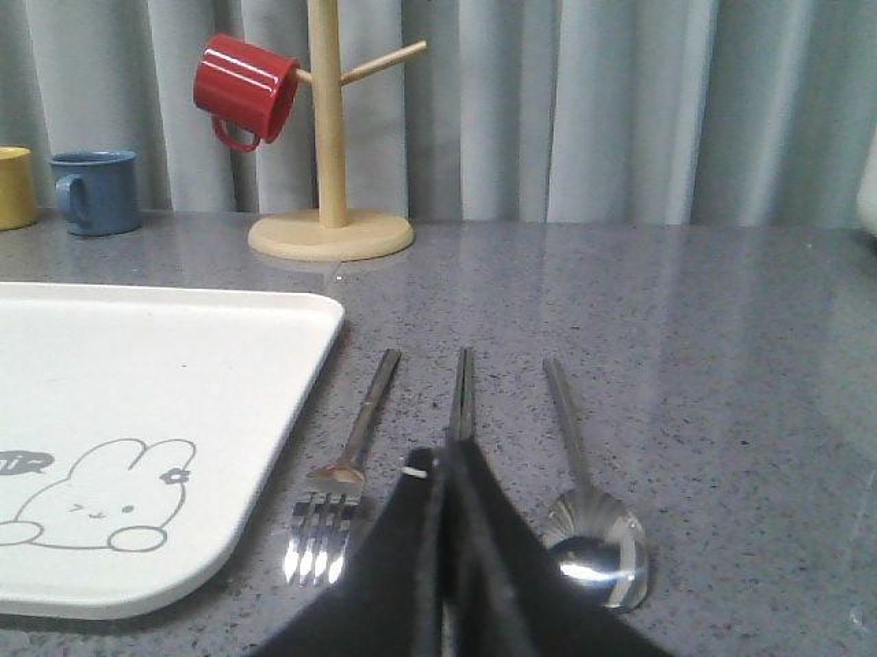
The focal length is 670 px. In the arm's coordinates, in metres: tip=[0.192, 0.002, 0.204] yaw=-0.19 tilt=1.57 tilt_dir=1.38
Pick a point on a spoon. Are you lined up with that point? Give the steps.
Spoon: at (588, 527)
Going straight down, the gripper lands: below the image
Gap right in the image ≈ 0.050 m
Gap up in the image ≈ 0.112 m
Image right, in the arm's axes = (cos(yaw), sin(yaw)) = (cos(-0.19), sin(-0.19)) = (0.982, -0.189)
Image up, in the arm's axes = (-sin(yaw), cos(yaw)) = (0.189, 0.982)
Move = gap right * image right + gap up * image up = 0.050 * (0.982, -0.189) + 0.112 * (0.189, 0.982) = (0.070, 0.101) m
Target = tip + move = (0.192, 0.002) + (0.070, 0.101) = (0.262, 0.103) m
Distance to move = sqrt(0.070^2 + 0.101^2) = 0.123 m
Lined up (within 0.02 m)? 0.123 >= 0.02, so no
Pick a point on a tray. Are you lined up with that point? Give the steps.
Tray: at (137, 357)
Going straight down, the gripper lands: below the image
Gap right in the image ≈ -0.177 m
Gap up in the image ≈ 0.251 m
Image right, in the arm's axes = (cos(yaw), sin(yaw)) = (cos(-0.19), sin(-0.19)) = (0.982, -0.189)
Image up, in the arm's axes = (-sin(yaw), cos(yaw)) = (0.189, 0.982)
Move = gap right * image right + gap up * image up = -0.177 * (0.982, -0.189) + 0.251 * (0.189, 0.982) = (-0.126, 0.280) m
Target = tip + move = (0.192, 0.002) + (-0.126, 0.280) = (0.066, 0.282) m
Distance to move = sqrt((-0.126)^2 + 0.280^2) = 0.307 m
Lined up (within 0.02 m)? 0.307 >= 0.02, so no
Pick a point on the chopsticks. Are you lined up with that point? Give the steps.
Chopsticks: at (465, 392)
Going straight down, the gripper lands: below the image
Gap right in the image ≈ 0.007 m
Gap up in the image ≈ 0.218 m
Image right, in the arm's axes = (cos(yaw), sin(yaw)) = (cos(-0.19), sin(-0.19)) = (0.982, -0.189)
Image up, in the arm's axes = (-sin(yaw), cos(yaw)) = (0.189, 0.982)
Move = gap right * image right + gap up * image up = 0.007 * (0.982, -0.189) + 0.218 * (0.189, 0.982) = (0.048, 0.213) m
Target = tip + move = (0.192, 0.002) + (0.048, 0.213) = (0.240, 0.215) m
Distance to move = sqrt(0.048^2 + 0.213^2) = 0.218 m
Lined up (within 0.02 m)? 0.218 >= 0.02, so no
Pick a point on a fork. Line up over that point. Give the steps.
Fork: at (348, 472)
Going straight down, the gripper lands: below the image
Gap right in the image ≈ -0.045 m
Gap up in the image ≈ 0.142 m
Image right, in the arm's axes = (cos(yaw), sin(yaw)) = (cos(-0.19), sin(-0.19)) = (0.982, -0.189)
Image up, in the arm's axes = (-sin(yaw), cos(yaw)) = (0.189, 0.982)
Move = gap right * image right + gap up * image up = -0.045 * (0.982, -0.189) + 0.142 * (0.189, 0.982) = (-0.017, 0.148) m
Target = tip + move = (0.192, 0.002) + (-0.017, 0.148) = (0.175, 0.150) m
Distance to move = sqrt((-0.017)^2 + 0.148^2) = 0.149 m
Lined up before moving (within 0.02 m)? 0.149 >= 0.02, so no
